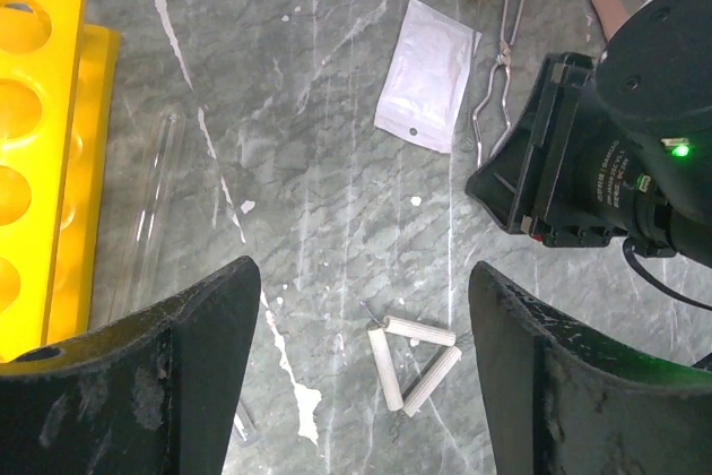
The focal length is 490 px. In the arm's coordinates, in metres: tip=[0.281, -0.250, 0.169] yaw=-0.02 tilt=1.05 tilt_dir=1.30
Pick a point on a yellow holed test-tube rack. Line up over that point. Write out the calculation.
Yellow holed test-tube rack: at (2, 152)
Going straight down, the gripper lands at: (268, 266)
Error right in the image ≈ -0.113 m
Error up in the image ≈ 0.040 m
Image right, in the arm's axes = (cos(yaw), sin(yaw)) = (cos(-0.02), sin(-0.02)) = (1.000, -0.020)
Image up, in the arm's axes = (-sin(yaw), cos(yaw)) = (0.020, 1.000)
Move = error right × image right + error up × image up = -0.113 × (1.000, -0.020) + 0.040 × (0.020, 1.000) = (-0.112, 0.042) m
New position = tip + move = (0.281, -0.250) + (-0.112, 0.042) = (0.169, -0.208) m
Length of the move = √((-0.112)² + 0.042²) = 0.120 m
Already lined up (within 0.02 m)? 0.120 ≥ 0.02, so no
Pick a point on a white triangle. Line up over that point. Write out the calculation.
White triangle: at (414, 361)
Going straight down, the gripper lands at: (268, 266)
Error right in the image ≈ 0.099 m
Error up in the image ≈ -0.063 m
Image right, in the arm's axes = (cos(yaw), sin(yaw)) = (cos(-0.02), sin(-0.02)) = (1.000, -0.020)
Image up, in the arm's axes = (-sin(yaw), cos(yaw)) = (0.020, 1.000)
Move = error right × image right + error up × image up = 0.099 × (1.000, -0.020) + (-0.063) × (0.020, 1.000) = (0.098, -0.065) m
New position = tip + move = (0.281, -0.250) + (0.098, -0.065) = (0.379, -0.315) m
Length of the move = √(0.098² + (-0.065)²) = 0.118 m
Already lined up (within 0.02 m)? 0.118 ≥ 0.02, so no
